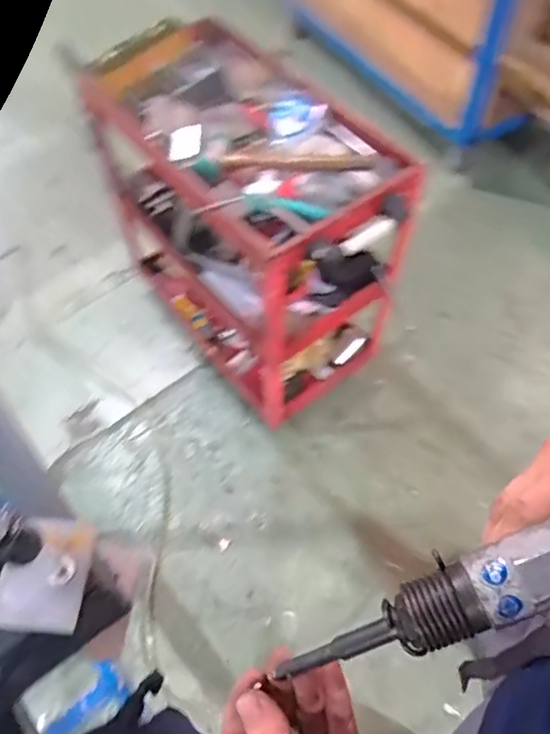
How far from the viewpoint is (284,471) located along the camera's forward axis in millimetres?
1452

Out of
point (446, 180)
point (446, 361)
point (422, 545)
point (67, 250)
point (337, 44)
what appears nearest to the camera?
point (422, 545)

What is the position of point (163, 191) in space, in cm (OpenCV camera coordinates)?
(-27.8, -43.6, 143.4)

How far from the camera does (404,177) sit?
101.9 centimetres

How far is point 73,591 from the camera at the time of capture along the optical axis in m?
0.435

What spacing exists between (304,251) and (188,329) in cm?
84.4

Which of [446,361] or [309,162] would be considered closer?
[309,162]

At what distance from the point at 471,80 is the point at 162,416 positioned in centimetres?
146.6

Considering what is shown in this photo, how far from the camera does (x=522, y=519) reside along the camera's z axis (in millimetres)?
301

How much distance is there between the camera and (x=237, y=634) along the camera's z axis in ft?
4.154

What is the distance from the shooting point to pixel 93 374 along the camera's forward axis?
5.306 feet

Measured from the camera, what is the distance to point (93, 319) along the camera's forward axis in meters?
1.793

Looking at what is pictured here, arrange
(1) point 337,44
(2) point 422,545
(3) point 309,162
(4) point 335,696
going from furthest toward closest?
(1) point 337,44 → (2) point 422,545 → (3) point 309,162 → (4) point 335,696

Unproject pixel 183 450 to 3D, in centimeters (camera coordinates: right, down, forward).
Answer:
(-24.0, 22.0, 150.8)

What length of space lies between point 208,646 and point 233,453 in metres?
0.468

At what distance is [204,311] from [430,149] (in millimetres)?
1139

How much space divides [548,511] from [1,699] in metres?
0.480

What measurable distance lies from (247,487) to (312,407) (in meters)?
0.278

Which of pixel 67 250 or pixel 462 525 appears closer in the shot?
pixel 462 525

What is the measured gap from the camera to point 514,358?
5.492ft

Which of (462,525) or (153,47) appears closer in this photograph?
(153,47)

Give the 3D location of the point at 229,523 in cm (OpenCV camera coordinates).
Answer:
(-11.0, 37.9, 139.2)

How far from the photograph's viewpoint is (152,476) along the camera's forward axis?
4.964 ft
